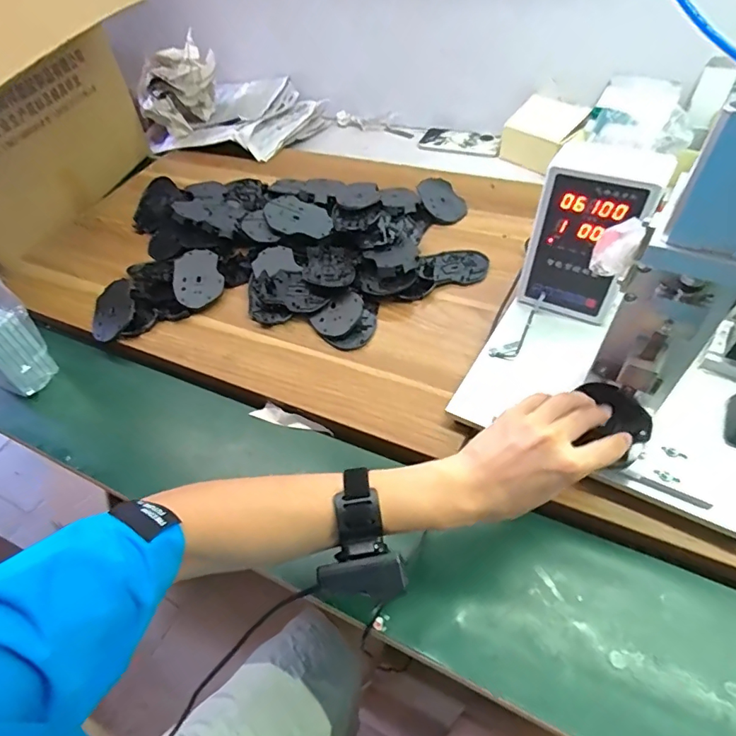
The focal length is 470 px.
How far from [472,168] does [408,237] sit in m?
0.40

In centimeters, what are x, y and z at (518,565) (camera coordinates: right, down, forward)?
(14.8, 19.7, 47.2)

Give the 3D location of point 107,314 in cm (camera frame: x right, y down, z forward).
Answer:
(-38.0, -7.7, 67.0)

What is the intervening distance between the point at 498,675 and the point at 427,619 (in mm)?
74

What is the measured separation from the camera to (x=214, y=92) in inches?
46.51

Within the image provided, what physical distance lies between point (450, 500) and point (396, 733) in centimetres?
87.8

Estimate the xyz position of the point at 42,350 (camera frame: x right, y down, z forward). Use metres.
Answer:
(-0.458, -0.025, 0.637)

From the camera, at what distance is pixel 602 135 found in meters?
0.92

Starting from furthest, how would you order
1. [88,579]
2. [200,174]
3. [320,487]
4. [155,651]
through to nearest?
[155,651], [200,174], [320,487], [88,579]

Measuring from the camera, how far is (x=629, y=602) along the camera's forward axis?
1.449 ft

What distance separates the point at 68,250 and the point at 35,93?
267 millimetres

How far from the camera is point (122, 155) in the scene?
109.4cm

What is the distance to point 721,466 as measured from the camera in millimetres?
466

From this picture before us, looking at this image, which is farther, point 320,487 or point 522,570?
point 522,570

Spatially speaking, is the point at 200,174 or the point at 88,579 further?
the point at 200,174

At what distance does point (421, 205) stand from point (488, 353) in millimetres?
360

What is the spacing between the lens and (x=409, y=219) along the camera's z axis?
2.649ft

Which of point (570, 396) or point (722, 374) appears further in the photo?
point (722, 374)

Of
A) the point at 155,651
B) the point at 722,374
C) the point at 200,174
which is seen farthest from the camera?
the point at 155,651

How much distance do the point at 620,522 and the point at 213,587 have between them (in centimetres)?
101.9

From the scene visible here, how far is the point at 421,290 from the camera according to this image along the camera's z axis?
690 mm

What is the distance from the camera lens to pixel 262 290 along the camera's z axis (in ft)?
2.22

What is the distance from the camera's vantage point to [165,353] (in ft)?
2.12
